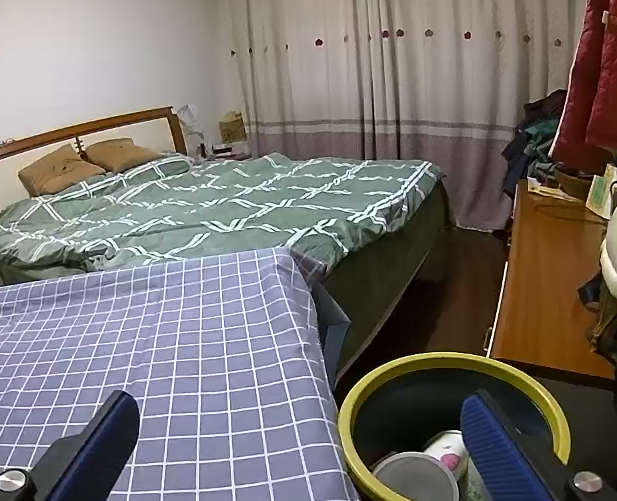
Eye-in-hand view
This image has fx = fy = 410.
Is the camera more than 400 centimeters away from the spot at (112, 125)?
nope
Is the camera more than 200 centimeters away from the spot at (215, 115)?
yep
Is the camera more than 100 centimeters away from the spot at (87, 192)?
yep
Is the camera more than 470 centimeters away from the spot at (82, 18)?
nope
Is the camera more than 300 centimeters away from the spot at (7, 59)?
nope
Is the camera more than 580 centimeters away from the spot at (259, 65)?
nope
